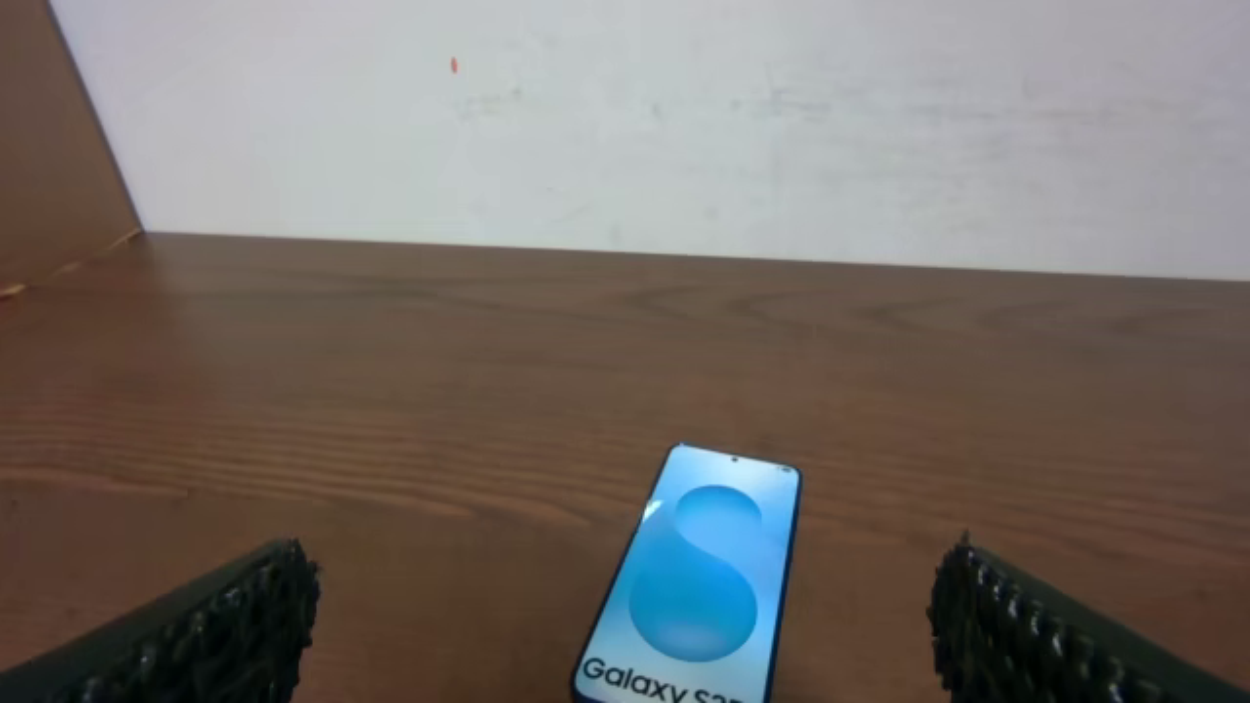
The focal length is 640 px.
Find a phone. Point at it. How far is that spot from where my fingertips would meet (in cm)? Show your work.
Where the fingertips would meet: at (624, 576), depth ≈ 9.5 cm
Phone: at (678, 647), depth ≈ 25.6 cm
Forward = object depth - fingertip depth = 25.6 - 9.5 = 16.1 cm
Right of the fingertips ≈ 2.0 cm
Down from the fingertips ≈ 8.6 cm
Distance = √(forward² + right² + down²) = √(16.1² + 2.0² + 8.6²) = 18.4 cm
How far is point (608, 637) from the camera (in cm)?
26.0
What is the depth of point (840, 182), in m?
0.57
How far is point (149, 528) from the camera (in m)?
0.32
